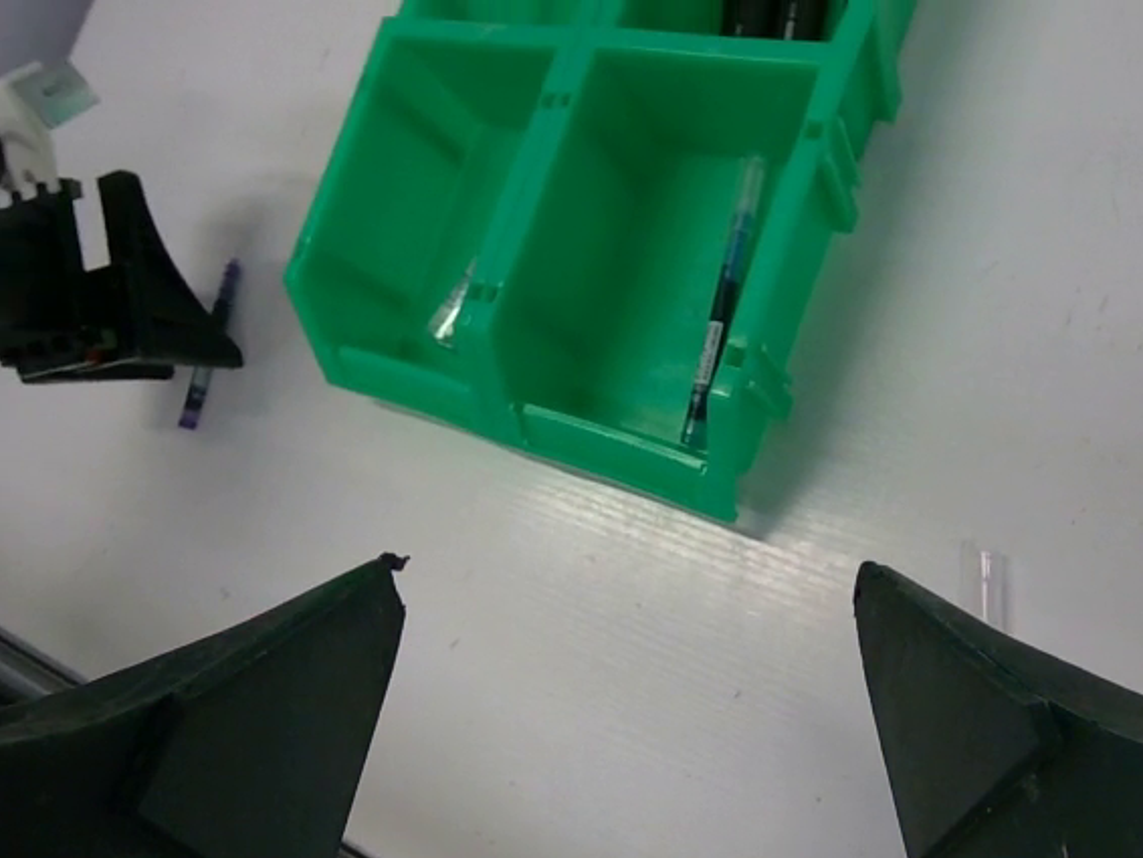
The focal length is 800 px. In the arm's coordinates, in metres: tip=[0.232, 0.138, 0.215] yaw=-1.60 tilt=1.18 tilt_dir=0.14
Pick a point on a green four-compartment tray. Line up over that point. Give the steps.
Green four-compartment tray: at (542, 150)
Where the gripper would land: (829, 645)
Offset right in the image ~ -0.091 m
Offset up in the image ~ 0.199 m
Image right, in the arm's axes = (cos(yaw), sin(yaw)) = (cos(-1.60), sin(-1.60)) = (-0.029, -1.000)
Image up, in the arm's axes = (-sin(yaw), cos(yaw)) = (1.000, -0.029)
Move = offset right * image right + offset up * image up = -0.091 * (-0.029, -1.000) + 0.199 * (1.000, -0.029) = (0.202, 0.085) m
Target = tip + move = (0.232, 0.138) + (0.202, 0.085) = (0.434, 0.223) m
Length of the move = sqrt(0.202**2 + 0.085**2) = 0.219 m
Lined up to begin with (within 0.02 m)? 0.219 >= 0.02, so no
